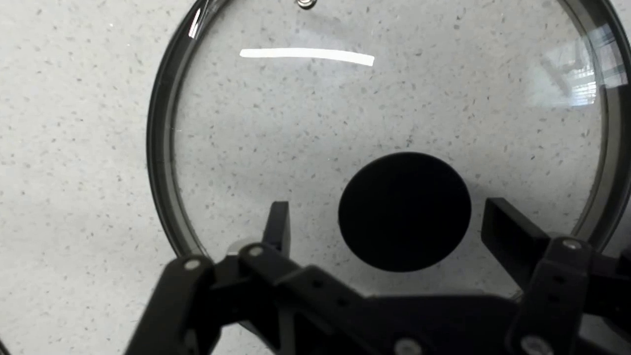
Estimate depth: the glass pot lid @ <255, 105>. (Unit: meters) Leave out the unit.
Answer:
0.212
